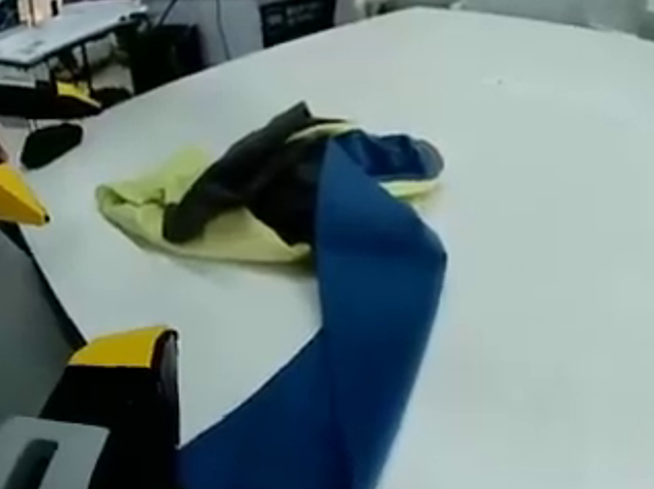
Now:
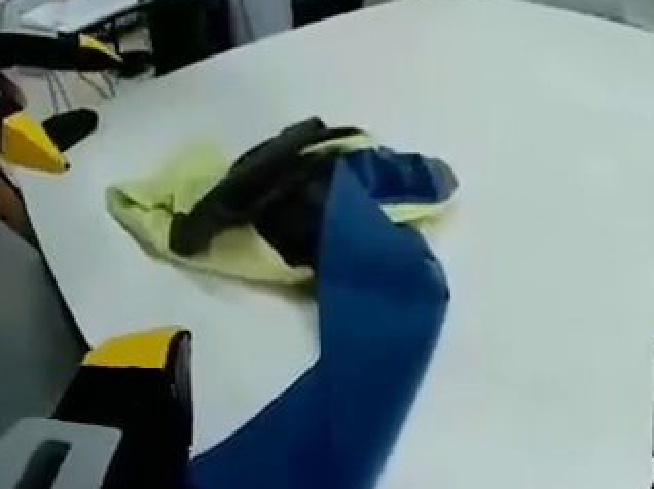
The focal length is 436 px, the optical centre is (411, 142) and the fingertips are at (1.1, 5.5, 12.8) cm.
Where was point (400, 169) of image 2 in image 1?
[388, 149]
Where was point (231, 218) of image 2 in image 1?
[225, 201]
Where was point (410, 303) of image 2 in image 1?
[409, 269]
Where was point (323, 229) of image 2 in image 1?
[319, 205]
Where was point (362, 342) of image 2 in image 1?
[364, 311]
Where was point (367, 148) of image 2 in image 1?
[355, 130]
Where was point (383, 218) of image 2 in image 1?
[378, 192]
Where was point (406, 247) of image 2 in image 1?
[402, 218]
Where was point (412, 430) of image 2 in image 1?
[422, 394]
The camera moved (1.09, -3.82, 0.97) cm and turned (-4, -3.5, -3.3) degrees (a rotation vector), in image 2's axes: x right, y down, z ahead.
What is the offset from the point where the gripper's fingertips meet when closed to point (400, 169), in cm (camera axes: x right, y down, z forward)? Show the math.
Match in image 1: (388, 149)
Lens distortion: small
Corrected for the turn = (388, 149) rotated by (4, 3.5, 3.3) degrees = (415, 118)
Disparity in y = 118 − 169 = -51 px
Pixels from centre = 118 − 142 = -24 px
Depth = (focal length × move down − pixels from centre × move ahead) / disparity = (436 × (-3.82) − (-24) × 0.97) / (-51) = (-1665.52 − (-23.28)) / (-51) = -1642.24 / (-51) = 32.2 cm
Right of the camera = (x − centre x) × depth / focal length = (400 − 411) × 32.2 / 436 = -0.8 cm
Down from the camera = (y − centre y) × depth / focal length = (169 − 142) × 32.2 / 436 = 2.0 cm
Offset = (right, down, depth) − fingertips = (-0.8, 2.0, 32.2) − (1.1, 5.5, 12.8) = (-1.9, -3.5, 19.4) cm
Between the fingers? no
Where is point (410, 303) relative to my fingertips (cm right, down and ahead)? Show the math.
Match in image 1: (409, 269)
Lens distortion: small
Corrected for the turn = (409, 269) rotated by (4, 3.5, 3.3) degrees = (429, 237)
Disparity in y = 237 − 303 = -66 px
Pixels from centre = 237 − 142 = 95 px
Depth = (focal length × move down − pixels from centre × move ahead) / disparity = (436 × (-3.82) − 95 × 0.97) / (-66) = (-1665.52 − 92.15) / (-66) = -1757.67 / (-66) = 26.6 cm
Right of the camera ≈ -0.1 cm
Down from the camera ≈ 10.4 cm
Offset = (right, down, depth) − fingertips = (-0.1, 10.4, 26.6) − (1.1, 5.5, 12.8) = (-1.2, 4.9, 13.8) cm
Between the fingers? no
